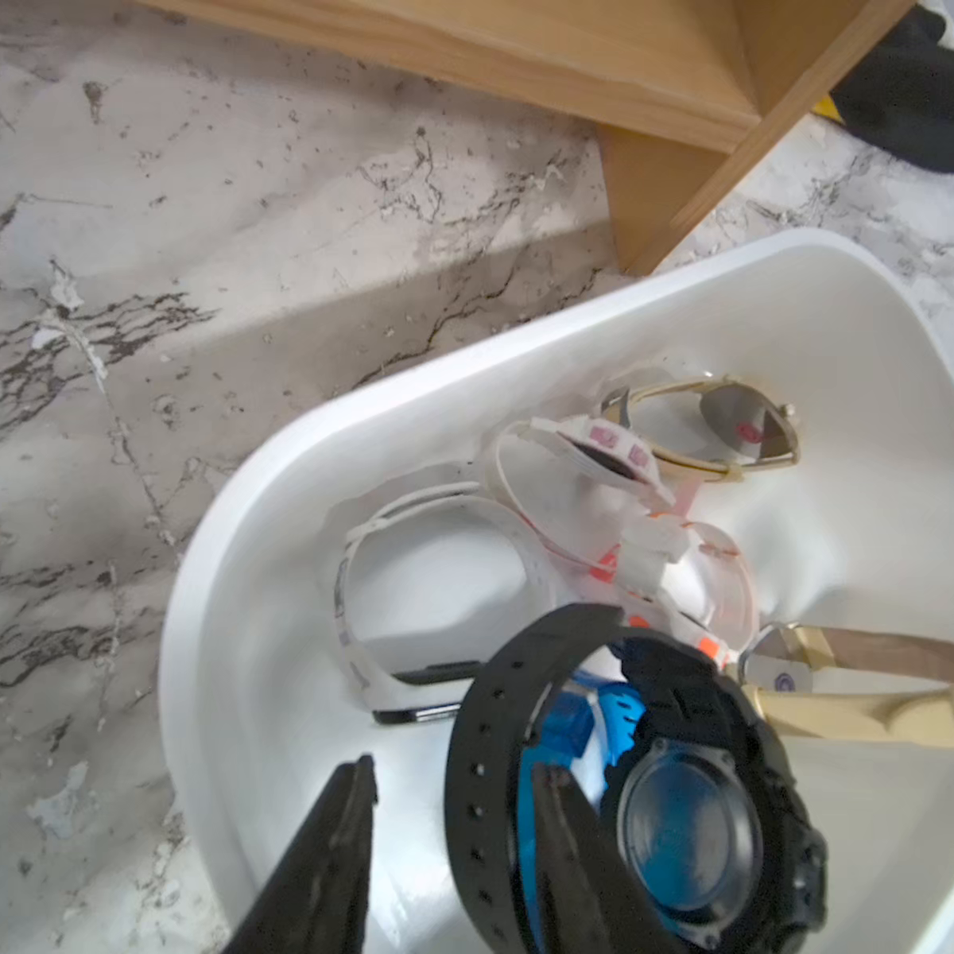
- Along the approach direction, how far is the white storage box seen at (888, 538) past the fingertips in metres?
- 0.114 meters
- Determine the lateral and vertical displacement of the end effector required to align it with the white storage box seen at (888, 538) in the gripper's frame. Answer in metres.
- Right: 0.171 meters and down: 0.023 meters
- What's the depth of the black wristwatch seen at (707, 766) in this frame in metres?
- 0.123 meters
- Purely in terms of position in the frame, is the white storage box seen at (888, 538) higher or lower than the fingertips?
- Higher
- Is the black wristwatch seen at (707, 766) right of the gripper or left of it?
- Right
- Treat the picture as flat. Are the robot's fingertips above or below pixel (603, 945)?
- Above
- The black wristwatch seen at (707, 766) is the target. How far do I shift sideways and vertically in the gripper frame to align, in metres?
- Right: 0.060 meters and down: 0.022 meters
